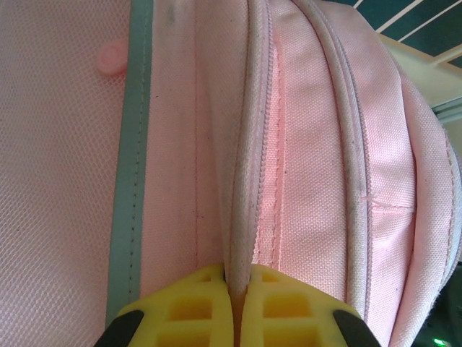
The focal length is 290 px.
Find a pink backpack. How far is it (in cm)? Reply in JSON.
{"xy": [289, 152], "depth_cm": 11.0}
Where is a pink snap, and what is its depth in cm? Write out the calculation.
Pixel: (112, 54)
Edges: (97, 57), (127, 57)
Size in the image = 127 − 97 = 30 px
True size ≈ 1.0 cm
Depth = focal length × true size / size in the image = 290 × 1.0 / 30 = 9.7 cm
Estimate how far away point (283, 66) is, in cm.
11.2
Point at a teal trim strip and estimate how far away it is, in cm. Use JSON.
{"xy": [127, 213], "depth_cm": 9.3}
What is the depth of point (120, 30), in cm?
10.2
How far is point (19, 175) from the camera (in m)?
0.092
